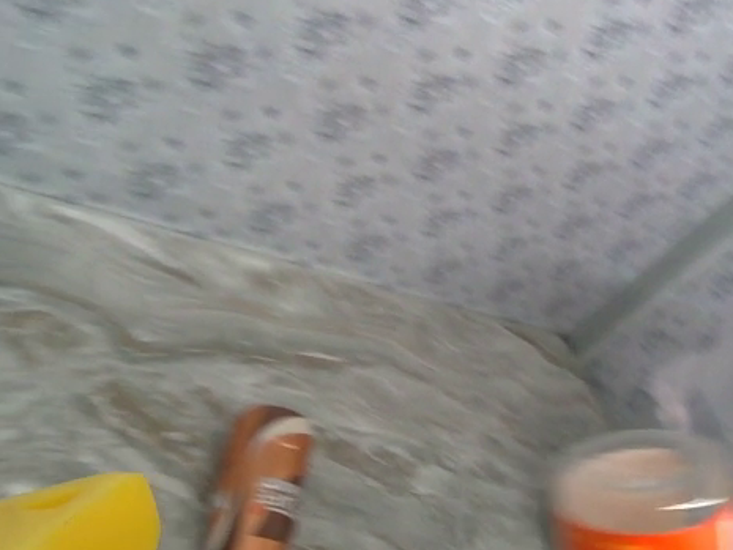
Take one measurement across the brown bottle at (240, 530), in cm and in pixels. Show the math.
Physical size ≈ 5.2 cm
Edge pixels: (209, 523), (291, 541)
Size in the image = √((291 - 209)² + (541 - 523)²) = 84 px
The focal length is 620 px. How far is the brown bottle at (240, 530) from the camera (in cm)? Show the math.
Distance from the camera = focal length · physical size / size in the image = 620 · 5.2 / 84 = 38.4 cm
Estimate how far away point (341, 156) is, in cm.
59.1
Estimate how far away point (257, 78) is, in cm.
50.5
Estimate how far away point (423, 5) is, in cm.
50.2
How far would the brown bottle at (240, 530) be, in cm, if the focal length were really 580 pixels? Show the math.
Distance from the camera = focal length · physical size / size in the image = 580 · 5.2 / 84 = 35.9 cm
